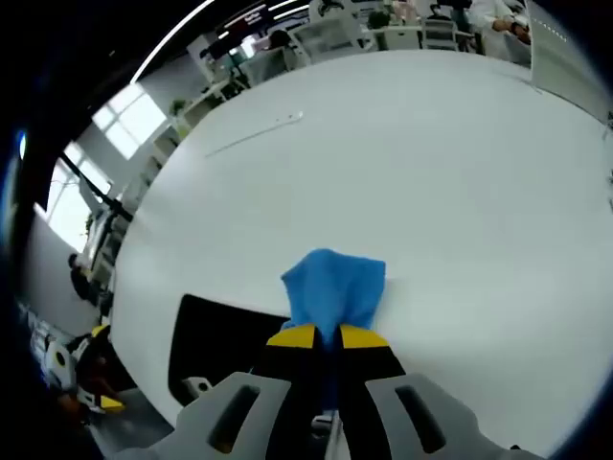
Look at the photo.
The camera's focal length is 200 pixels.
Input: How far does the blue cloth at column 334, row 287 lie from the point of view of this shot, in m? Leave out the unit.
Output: 0.112
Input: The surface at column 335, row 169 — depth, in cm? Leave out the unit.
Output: 25.1
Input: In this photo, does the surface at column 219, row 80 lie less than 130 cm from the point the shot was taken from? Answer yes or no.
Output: no
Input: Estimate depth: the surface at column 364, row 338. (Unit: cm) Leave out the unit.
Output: 8.5
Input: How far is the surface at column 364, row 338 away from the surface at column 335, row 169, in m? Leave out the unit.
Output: 0.213
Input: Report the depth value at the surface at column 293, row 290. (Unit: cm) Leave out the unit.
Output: 12.4
